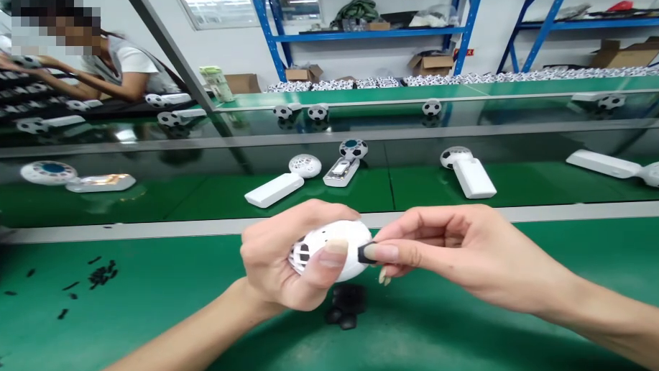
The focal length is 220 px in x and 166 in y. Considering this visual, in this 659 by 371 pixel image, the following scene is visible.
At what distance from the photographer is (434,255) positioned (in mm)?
126

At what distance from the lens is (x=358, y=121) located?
871mm

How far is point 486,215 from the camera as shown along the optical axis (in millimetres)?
129

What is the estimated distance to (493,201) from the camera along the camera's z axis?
14.14 inches

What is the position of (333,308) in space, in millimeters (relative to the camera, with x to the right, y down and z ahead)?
(4, 182, 239)

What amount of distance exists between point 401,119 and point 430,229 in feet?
2.568

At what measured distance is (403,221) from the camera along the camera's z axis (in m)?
0.148

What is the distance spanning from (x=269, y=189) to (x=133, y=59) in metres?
1.262

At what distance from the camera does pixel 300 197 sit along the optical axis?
1.617 ft

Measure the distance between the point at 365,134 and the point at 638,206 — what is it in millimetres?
717

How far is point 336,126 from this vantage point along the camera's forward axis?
2.960 feet

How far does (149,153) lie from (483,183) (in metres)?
1.619

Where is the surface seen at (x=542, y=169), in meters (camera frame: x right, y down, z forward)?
(0.437, -0.046, 0.401)

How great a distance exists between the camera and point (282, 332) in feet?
0.754

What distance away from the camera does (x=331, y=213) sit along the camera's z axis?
0.145m

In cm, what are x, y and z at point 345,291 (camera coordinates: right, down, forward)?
(1.9, 16.6, 25.4)
